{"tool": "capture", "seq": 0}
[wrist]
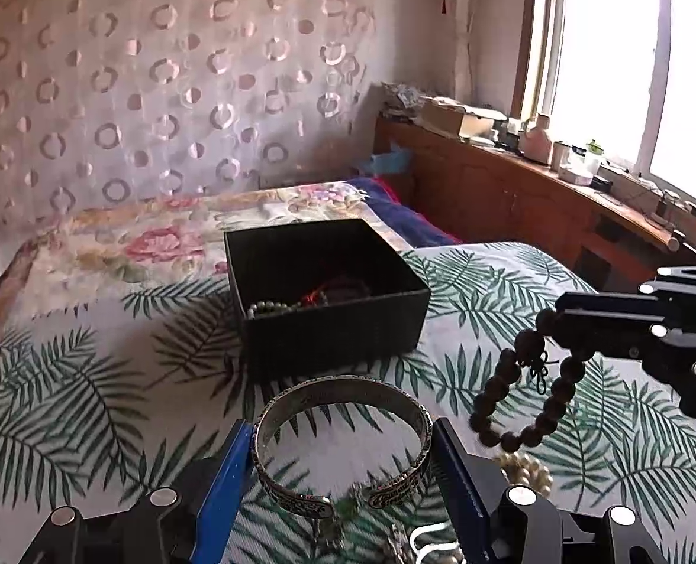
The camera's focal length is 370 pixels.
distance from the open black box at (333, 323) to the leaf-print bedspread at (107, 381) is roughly 17.3 cm
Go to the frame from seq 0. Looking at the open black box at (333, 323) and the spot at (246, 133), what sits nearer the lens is the open black box at (333, 323).
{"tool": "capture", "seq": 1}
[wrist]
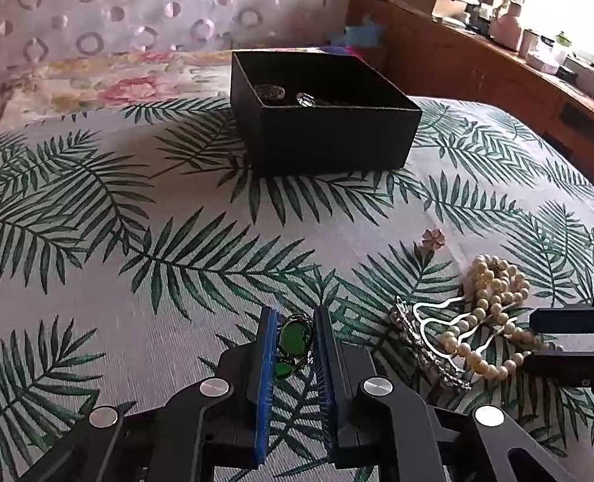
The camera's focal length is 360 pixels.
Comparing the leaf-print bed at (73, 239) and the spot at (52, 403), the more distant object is the leaf-print bed at (73, 239).
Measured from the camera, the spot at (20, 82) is 88.5 cm away.
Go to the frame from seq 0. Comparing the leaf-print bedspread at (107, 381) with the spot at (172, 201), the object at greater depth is the spot at (172, 201).
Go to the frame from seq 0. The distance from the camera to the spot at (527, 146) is 154.7 cm.
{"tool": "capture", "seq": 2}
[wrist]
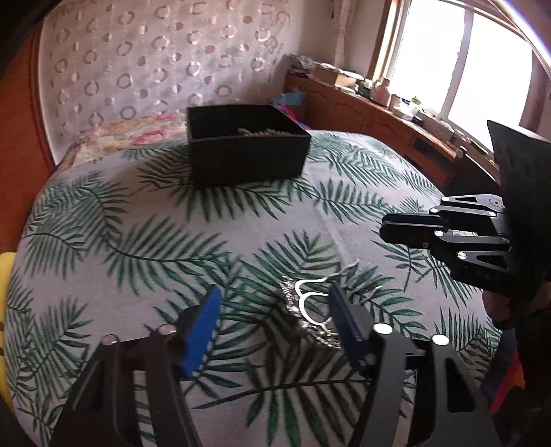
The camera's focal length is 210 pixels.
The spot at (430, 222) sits 13.9 cm from the camera.
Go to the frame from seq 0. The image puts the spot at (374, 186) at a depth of 153.4 cm.
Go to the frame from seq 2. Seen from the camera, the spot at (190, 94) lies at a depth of 155.2 cm.
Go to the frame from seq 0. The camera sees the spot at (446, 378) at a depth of 25.3 cm.
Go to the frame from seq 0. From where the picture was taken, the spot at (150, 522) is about 5.7 cm away.
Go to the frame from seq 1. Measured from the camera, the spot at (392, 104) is 28.6 cm away.
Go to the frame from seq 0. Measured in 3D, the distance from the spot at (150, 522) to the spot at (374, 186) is 155.6 cm.
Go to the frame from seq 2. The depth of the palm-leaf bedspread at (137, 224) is 16.7 cm.
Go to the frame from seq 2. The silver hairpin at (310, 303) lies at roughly 14.6 cm from the camera.
